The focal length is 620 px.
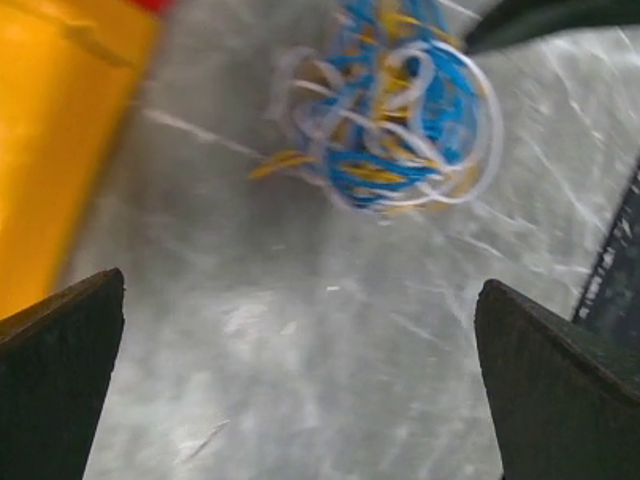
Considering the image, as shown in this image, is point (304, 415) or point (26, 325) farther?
point (304, 415)

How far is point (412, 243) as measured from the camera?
239 millimetres

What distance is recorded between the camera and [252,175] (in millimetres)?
218

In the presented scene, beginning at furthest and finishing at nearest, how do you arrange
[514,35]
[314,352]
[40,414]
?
[314,352] > [514,35] > [40,414]

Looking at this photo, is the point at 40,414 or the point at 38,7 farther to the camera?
the point at 38,7

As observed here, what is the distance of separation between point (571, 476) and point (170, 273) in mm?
155

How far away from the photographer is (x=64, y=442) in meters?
0.118

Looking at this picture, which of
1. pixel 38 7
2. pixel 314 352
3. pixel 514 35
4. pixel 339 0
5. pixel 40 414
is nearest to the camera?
pixel 40 414

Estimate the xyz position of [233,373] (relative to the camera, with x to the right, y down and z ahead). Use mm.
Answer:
(-32, 49, 229)

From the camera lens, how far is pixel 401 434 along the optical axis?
0.830 ft

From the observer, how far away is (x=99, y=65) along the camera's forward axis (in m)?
0.162

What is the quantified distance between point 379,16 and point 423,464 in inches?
6.98

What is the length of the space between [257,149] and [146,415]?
0.103 meters

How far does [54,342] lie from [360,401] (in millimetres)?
154

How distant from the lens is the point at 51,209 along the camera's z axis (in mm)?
167

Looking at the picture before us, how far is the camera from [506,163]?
244mm

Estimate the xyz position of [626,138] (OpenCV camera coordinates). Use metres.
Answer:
(0.129, -0.043, 0.257)

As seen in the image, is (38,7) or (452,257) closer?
(38,7)

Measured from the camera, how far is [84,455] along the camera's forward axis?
129mm

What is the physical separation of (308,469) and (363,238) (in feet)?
0.306

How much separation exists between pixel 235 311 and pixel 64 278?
0.194ft

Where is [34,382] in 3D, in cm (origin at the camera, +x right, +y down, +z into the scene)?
(-4.8, 2.4, 10.5)

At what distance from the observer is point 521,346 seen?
11.4 cm
